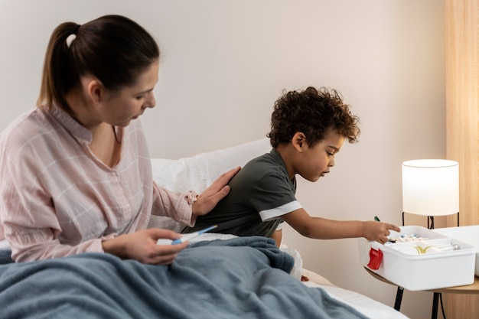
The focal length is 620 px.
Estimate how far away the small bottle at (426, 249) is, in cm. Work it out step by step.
Edges: (393, 248), (459, 246)
Real size: about 19.8 cm
Size in pixels = sqrt((459 - 393)^2 + (248 - 246)^2) = 66 px
Depth = focal length * real size / size in pixels = 620 * 19.8 / 66 = 186.0 cm
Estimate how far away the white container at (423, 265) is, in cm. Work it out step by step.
Edges: (359, 258), (475, 258)
Real size: about 33.8 cm
Size in pixels = 475 - 359 = 116 px
Depth = focal length * real size / size in pixels = 620 * 33.8 / 116 = 180.7 cm
